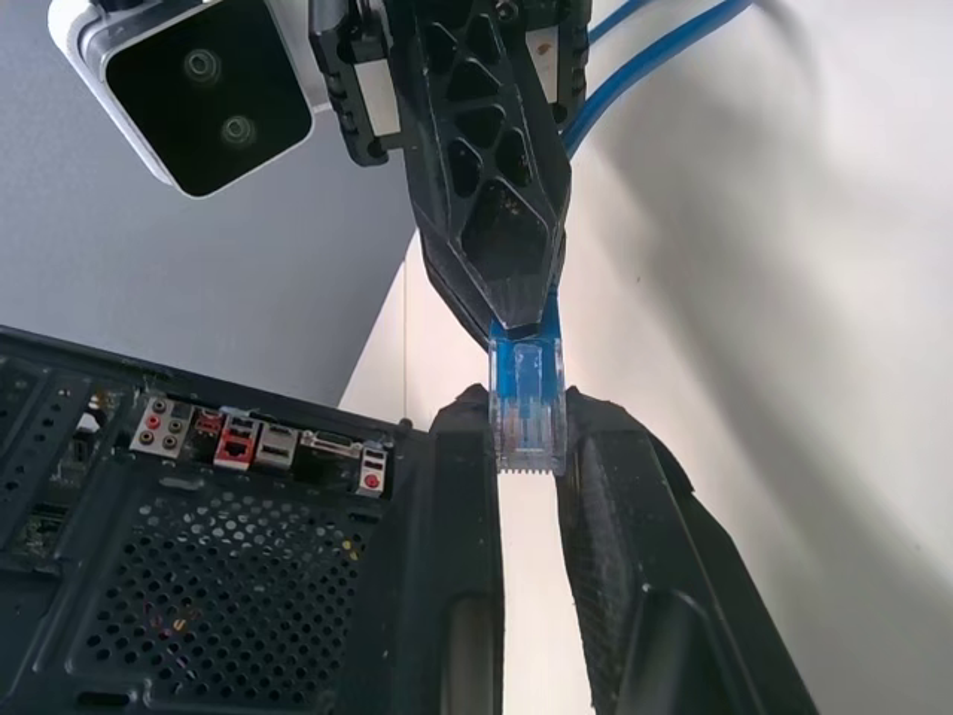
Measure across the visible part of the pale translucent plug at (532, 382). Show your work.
True size: about 1.1 cm
Edges: (490, 384), (563, 381)
Size in the image = sqrt((563 - 490)^2 + (384 - 381)^2) = 73 px
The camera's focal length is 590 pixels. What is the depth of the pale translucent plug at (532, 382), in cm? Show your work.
Depth = focal length * true size / size in the image = 590 * 1.1 / 73 = 8.9 cm
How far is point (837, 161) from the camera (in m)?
0.157
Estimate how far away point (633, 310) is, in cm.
22.2
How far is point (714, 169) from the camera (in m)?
0.198
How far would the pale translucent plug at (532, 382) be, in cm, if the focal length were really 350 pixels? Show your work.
Depth = focal length * true size / size in the image = 350 * 1.1 / 73 = 5.3 cm
